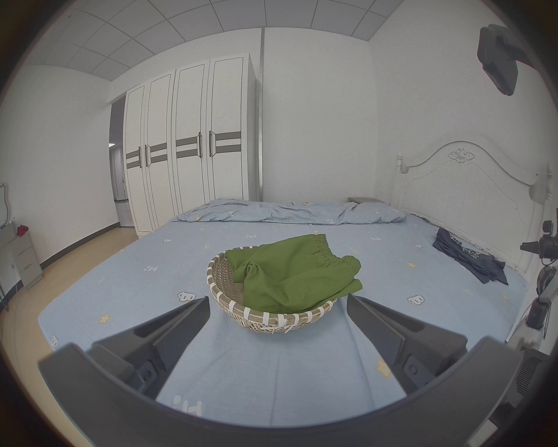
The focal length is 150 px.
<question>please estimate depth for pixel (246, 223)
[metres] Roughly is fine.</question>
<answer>0.88 metres</answer>
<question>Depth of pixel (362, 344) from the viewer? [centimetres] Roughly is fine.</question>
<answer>21 centimetres</answer>
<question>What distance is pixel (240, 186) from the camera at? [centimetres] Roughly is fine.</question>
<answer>138 centimetres</answer>
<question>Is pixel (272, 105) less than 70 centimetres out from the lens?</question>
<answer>No</answer>
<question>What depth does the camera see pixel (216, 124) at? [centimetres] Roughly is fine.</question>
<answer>118 centimetres</answer>
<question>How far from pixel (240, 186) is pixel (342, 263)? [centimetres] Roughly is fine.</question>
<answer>127 centimetres</answer>
